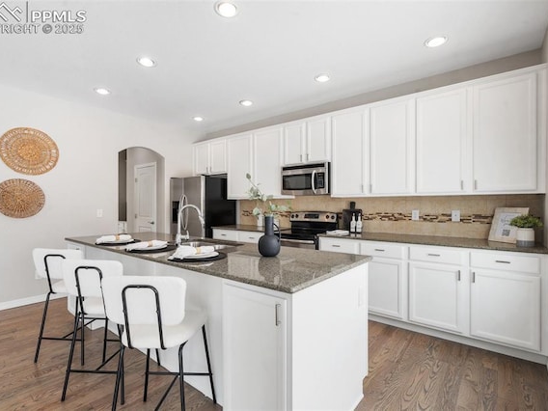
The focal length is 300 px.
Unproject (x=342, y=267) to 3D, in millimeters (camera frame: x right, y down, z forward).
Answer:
(378, 346, 1672)

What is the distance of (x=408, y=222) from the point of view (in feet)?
11.4

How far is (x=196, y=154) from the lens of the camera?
17.9 ft

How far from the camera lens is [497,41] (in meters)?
2.56

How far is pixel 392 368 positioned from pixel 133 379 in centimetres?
191

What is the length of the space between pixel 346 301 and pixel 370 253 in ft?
4.89

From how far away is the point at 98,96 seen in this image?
386cm

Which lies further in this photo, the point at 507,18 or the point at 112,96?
the point at 112,96

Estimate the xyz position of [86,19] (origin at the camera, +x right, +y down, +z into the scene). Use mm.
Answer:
(-1409, -1394, 2260)

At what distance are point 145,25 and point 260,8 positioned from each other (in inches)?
36.1

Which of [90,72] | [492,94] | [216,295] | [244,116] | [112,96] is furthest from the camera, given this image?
[244,116]

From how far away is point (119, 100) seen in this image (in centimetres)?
399

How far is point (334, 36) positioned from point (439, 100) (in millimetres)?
1263

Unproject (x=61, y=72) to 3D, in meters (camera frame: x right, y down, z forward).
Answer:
(-2.23, -1.39, 3.16)

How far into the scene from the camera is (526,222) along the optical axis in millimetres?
2488

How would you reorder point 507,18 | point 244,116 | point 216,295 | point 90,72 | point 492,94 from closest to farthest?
1. point 216,295
2. point 507,18
3. point 492,94
4. point 90,72
5. point 244,116

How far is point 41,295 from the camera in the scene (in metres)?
3.85

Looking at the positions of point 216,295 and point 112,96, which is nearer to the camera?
point 216,295

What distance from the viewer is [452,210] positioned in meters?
3.18

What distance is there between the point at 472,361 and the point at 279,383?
74.6 inches

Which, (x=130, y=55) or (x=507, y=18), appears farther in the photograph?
(x=130, y=55)

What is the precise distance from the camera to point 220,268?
1.66m

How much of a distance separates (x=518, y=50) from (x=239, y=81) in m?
2.70
